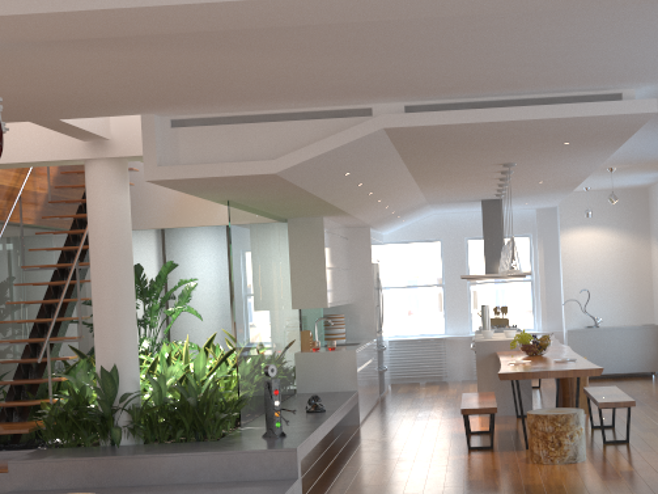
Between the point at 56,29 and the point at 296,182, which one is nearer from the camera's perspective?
the point at 56,29

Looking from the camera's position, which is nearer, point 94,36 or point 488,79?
point 94,36

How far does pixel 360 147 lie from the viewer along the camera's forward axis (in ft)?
26.7

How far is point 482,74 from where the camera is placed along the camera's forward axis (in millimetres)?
6873

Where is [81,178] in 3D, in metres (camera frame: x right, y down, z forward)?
(-2.75, -0.75, 13.28)

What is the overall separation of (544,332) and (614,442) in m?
7.18

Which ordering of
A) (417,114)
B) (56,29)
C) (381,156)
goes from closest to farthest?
(56,29)
(417,114)
(381,156)

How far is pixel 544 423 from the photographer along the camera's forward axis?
905 centimetres

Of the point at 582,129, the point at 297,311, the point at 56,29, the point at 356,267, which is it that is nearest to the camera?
the point at 56,29

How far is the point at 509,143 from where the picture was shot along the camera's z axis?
8.86 meters

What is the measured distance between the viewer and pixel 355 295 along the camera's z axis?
49.4 feet

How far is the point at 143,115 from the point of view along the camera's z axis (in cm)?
791

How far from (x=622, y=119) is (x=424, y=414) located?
6068 millimetres

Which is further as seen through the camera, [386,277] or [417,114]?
[386,277]

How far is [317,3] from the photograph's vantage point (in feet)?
15.5

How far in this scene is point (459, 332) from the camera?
687 inches

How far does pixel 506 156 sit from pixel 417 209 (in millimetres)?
5460

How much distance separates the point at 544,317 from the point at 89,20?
13188mm

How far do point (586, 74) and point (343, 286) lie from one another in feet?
24.3

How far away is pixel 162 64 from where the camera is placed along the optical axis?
20.5 feet

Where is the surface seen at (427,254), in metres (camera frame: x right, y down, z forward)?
(1.50, 0.12, 17.69)

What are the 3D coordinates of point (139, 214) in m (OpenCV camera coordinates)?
(-2.15, -0.37, 13.47)

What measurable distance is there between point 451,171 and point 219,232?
11.8 feet
